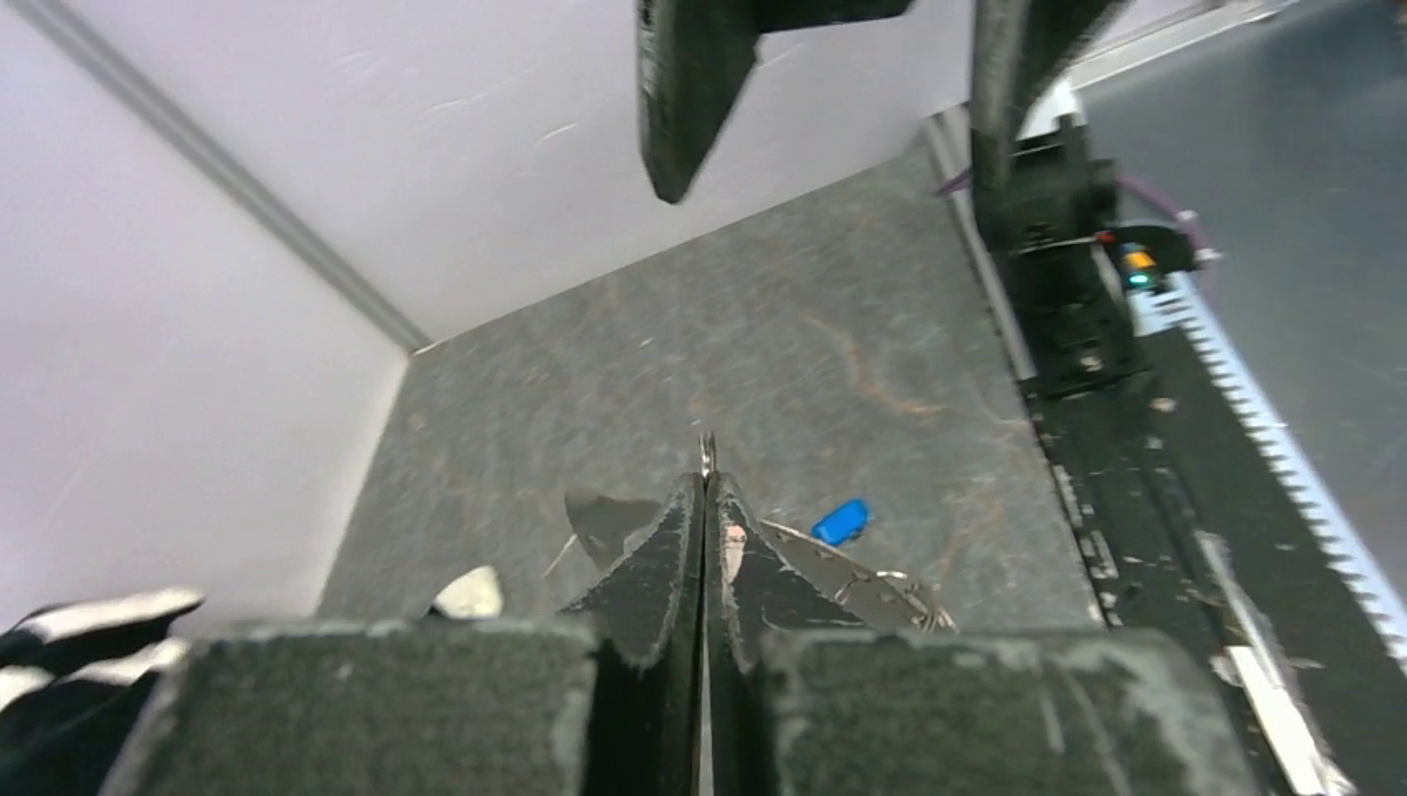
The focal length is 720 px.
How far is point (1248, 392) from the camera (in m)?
0.447
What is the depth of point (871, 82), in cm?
73.5
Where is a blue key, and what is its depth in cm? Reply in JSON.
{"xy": [837, 529], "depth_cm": 51.3}
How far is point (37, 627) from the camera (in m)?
0.513
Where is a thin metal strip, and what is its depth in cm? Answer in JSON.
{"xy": [271, 208], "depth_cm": 83.8}
